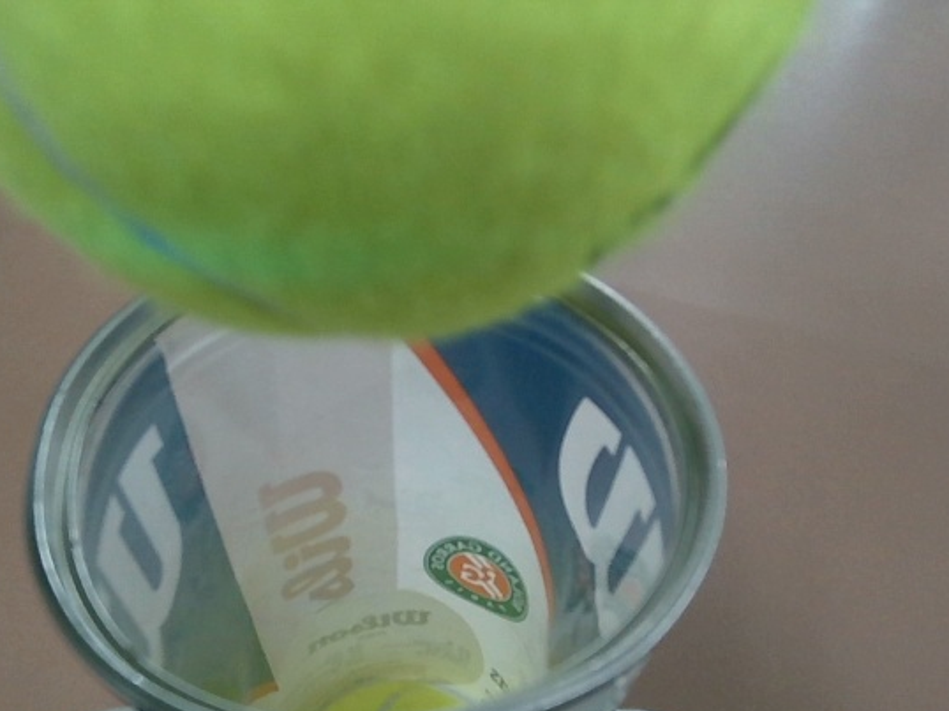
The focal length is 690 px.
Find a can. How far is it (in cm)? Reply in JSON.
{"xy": [380, 574], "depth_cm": 20.1}
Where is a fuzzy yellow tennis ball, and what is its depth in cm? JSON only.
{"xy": [290, 166], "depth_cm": 7.5}
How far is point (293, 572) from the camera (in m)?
0.19
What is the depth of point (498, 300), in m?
0.10
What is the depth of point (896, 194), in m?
0.52
